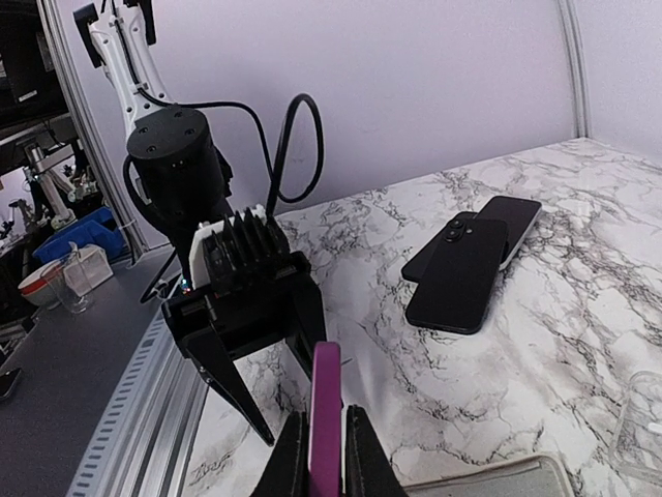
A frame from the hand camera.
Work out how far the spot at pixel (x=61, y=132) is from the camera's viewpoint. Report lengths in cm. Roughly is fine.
Approx. 69 centimetres
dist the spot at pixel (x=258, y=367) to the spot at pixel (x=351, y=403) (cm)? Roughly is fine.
Approx. 10 centimetres
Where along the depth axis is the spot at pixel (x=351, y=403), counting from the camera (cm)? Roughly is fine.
Approx. 25 centimetres
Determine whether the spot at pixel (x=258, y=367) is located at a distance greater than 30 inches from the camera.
No
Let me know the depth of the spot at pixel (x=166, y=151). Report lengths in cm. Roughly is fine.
Approx. 20 centimetres
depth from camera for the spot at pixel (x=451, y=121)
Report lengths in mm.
Approx. 639 millimetres
